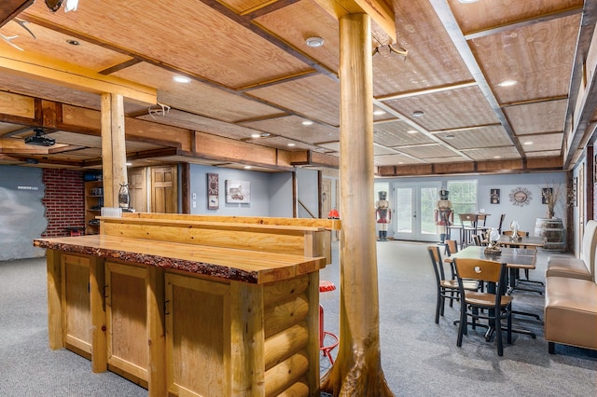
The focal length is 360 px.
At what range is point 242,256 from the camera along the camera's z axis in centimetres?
205

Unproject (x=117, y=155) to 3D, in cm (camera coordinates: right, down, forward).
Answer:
(-172, -41, 346)

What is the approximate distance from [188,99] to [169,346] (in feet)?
9.13

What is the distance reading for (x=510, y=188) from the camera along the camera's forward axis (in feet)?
35.3

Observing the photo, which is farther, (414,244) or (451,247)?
(414,244)

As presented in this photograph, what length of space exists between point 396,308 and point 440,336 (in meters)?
0.95

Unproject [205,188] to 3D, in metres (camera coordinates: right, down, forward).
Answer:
(-1.99, -0.21, 7.82)

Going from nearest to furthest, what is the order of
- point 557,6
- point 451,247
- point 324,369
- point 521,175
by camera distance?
point 557,6, point 324,369, point 451,247, point 521,175

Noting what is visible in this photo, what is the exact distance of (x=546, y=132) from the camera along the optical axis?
19.8ft

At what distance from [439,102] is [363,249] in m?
2.91

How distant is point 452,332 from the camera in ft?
11.8

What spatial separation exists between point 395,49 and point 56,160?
7937mm

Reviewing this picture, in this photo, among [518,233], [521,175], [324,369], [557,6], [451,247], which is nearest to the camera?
[557,6]

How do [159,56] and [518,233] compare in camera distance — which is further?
[518,233]

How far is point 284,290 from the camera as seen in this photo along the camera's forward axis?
2021mm

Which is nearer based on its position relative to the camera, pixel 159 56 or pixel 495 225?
pixel 159 56

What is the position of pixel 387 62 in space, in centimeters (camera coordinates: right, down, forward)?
(76, -115, 309)

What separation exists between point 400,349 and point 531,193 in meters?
9.40

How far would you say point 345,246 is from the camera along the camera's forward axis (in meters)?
2.12

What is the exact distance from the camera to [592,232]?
464 cm

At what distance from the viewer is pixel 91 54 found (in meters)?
2.91

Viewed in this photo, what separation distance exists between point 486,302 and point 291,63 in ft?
8.87

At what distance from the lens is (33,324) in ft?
12.6
